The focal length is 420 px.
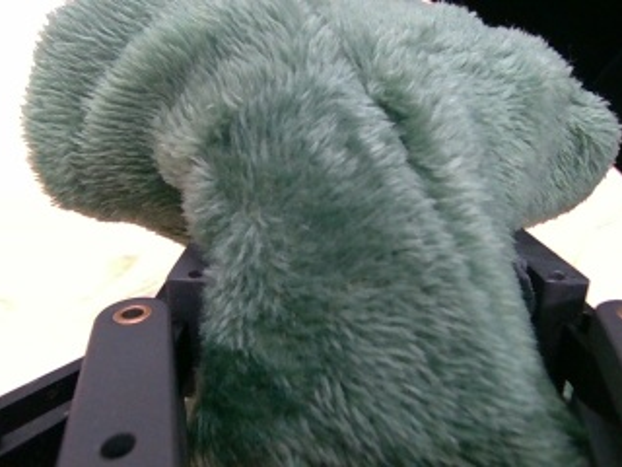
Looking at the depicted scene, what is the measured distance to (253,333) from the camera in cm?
6.6

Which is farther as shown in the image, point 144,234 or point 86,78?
point 144,234

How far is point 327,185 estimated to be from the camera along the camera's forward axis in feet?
0.215

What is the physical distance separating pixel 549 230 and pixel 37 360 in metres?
0.278

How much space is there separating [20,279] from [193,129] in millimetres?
149

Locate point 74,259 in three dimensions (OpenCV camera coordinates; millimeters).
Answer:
(-104, 12, 186)

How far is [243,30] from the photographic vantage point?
7.6 cm

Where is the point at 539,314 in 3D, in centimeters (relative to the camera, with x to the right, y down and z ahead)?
(4.1, 1.4, 7.5)

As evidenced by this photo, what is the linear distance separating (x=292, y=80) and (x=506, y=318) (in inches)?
1.98

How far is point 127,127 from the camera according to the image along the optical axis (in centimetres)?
8.2

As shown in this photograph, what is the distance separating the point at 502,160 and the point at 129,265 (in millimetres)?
164

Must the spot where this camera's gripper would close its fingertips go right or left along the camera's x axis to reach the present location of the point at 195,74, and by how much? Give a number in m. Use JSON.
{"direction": "left", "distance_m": 0.031}

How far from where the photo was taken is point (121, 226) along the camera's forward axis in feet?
0.653

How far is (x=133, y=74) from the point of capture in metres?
0.079

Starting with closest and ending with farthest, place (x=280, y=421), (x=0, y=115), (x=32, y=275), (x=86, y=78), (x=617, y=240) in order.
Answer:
(x=280, y=421) < (x=86, y=78) < (x=32, y=275) < (x=0, y=115) < (x=617, y=240)

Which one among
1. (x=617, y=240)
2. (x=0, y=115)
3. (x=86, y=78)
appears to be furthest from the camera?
(x=617, y=240)

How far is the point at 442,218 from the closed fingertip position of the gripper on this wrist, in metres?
0.048

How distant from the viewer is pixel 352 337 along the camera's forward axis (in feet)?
0.201

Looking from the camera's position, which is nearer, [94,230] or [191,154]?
[191,154]

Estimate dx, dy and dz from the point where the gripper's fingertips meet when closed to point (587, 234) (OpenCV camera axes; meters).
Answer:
(0.167, -0.001, 0.156)

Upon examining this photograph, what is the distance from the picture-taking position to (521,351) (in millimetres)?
60

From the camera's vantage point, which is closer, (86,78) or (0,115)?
(86,78)

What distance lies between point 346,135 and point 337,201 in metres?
0.011

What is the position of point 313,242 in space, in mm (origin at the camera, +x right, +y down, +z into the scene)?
(0, 1, 65)

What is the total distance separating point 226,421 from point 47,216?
0.569ft

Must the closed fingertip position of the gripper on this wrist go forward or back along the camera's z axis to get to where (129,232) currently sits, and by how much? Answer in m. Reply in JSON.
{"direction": "forward", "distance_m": 0.087}

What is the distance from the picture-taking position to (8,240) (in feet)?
0.607
